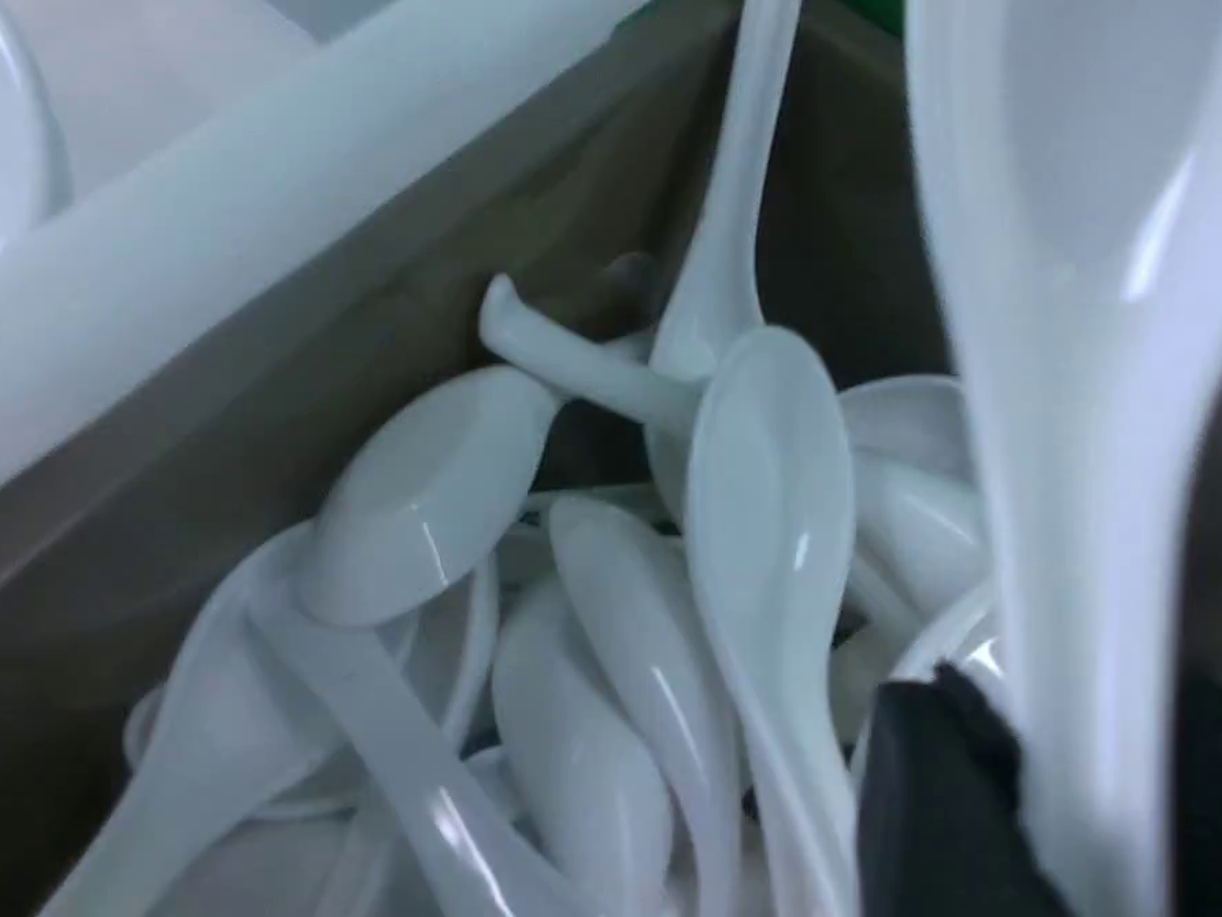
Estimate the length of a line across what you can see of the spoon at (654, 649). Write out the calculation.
True span ~ 7.5 cm
Edge pixels: (593, 500), (740, 855)
Span in the image = sqrt((740 - 593)**2 + (855 - 500)**2) = 384 px
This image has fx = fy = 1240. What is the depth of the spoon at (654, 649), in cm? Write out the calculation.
Distance = focal length * true span / span in the image = 1240 * 7.5 / 384 = 24.2 cm
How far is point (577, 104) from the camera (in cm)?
27.4
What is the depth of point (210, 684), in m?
0.243
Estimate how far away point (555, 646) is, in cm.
24.7
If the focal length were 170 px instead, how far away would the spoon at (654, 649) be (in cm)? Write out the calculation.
Distance = focal length * true span / span in the image = 170 * 7.5 / 384 = 3.3 cm
